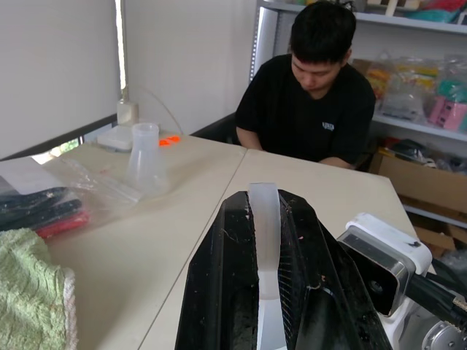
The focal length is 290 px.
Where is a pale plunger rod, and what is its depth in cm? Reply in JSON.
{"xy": [264, 240], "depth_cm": 8.6}
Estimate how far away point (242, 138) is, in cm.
110.5
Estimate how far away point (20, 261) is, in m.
0.314
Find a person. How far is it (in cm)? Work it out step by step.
Pixel: (313, 95)
Opposite edges: (259, 68), (373, 93)
Size in the image = sqrt((373 - 259)^2 + (93 - 68)^2) = 117 px
Physical size ≈ 40.0 cm
Depth = focal length * physical size / size in the image = 290 * 40.0 / 117 = 99.1 cm
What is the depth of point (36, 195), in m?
0.393
